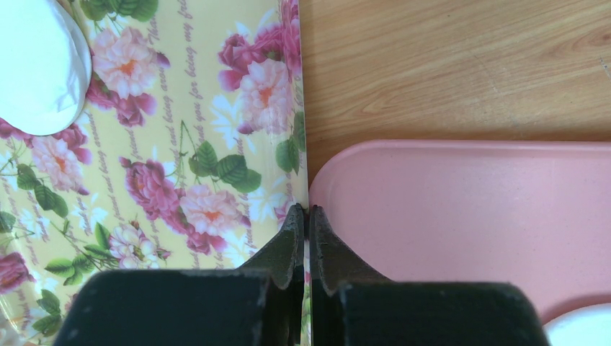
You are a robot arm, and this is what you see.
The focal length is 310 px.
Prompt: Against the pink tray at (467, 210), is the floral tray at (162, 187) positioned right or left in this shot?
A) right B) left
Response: B

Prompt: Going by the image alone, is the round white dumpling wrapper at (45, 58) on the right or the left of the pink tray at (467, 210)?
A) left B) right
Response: A

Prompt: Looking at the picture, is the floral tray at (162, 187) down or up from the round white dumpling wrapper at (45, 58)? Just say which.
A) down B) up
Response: A

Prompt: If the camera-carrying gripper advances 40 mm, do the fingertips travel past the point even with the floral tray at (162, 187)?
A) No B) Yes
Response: B

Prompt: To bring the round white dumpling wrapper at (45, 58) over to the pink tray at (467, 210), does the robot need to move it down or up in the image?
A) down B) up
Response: A

